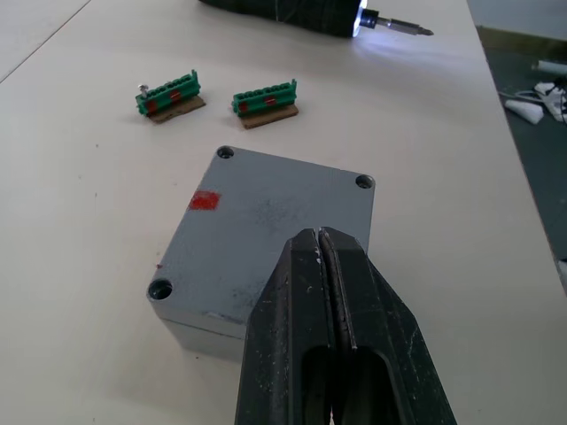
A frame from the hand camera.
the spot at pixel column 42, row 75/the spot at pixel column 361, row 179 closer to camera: The spot at pixel column 361, row 179
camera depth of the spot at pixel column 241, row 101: 22.7 cm
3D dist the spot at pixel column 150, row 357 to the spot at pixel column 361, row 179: 11.3 cm
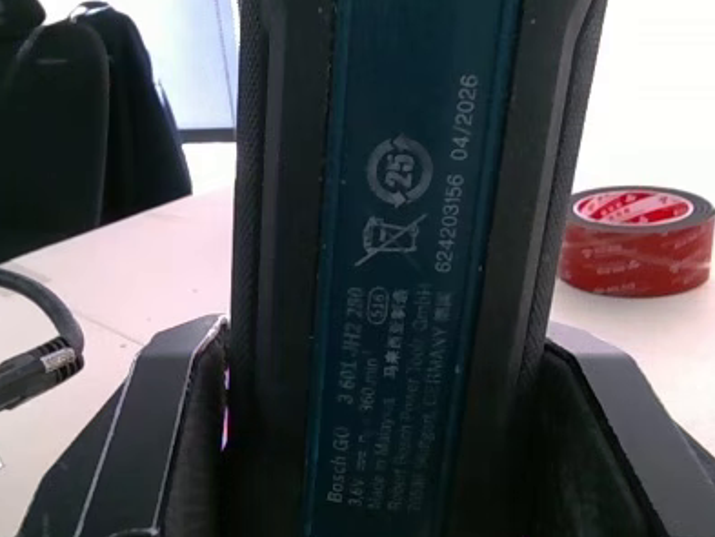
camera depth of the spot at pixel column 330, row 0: 6.3 cm
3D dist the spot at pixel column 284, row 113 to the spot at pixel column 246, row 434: 3.4 cm
